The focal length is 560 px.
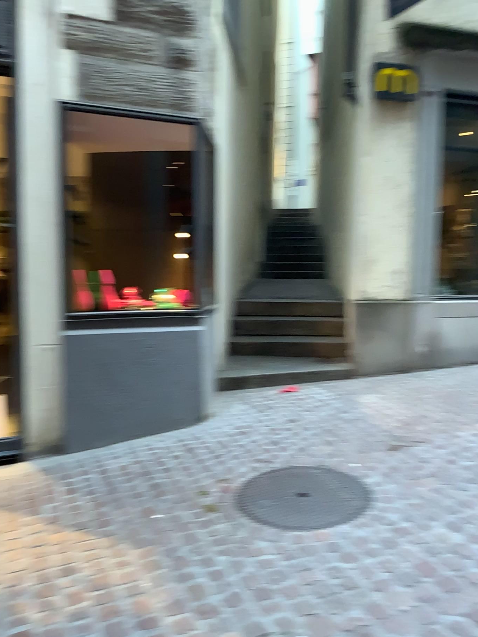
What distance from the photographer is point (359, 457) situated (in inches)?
132

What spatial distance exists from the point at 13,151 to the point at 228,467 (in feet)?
8.04

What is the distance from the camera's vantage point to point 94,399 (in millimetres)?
3938

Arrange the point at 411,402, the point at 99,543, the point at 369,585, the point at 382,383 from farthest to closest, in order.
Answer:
the point at 382,383, the point at 411,402, the point at 99,543, the point at 369,585

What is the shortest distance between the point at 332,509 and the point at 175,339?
6.12 ft

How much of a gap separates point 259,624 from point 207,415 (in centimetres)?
244

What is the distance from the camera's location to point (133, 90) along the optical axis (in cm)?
393

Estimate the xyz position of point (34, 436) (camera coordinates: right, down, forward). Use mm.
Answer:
(-1395, 805, 3809)

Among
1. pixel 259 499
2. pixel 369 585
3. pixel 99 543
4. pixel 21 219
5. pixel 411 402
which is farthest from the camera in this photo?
pixel 411 402

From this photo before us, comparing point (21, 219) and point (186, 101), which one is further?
point (186, 101)

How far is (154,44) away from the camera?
397 centimetres

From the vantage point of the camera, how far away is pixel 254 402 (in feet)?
15.1

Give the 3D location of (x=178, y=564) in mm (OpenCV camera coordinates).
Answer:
(-257, 1045, 2371)

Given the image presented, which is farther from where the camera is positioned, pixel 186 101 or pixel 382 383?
pixel 382 383

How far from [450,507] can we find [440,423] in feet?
3.89

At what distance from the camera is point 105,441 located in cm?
396

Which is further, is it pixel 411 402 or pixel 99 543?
pixel 411 402

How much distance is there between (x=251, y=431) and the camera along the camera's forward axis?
12.9ft

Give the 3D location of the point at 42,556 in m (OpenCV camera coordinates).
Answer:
(-0.88, 1.07, 2.51)

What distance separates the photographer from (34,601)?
2.19 metres

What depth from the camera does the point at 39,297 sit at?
12.4ft

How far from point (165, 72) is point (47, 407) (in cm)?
252

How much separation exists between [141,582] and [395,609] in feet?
3.26
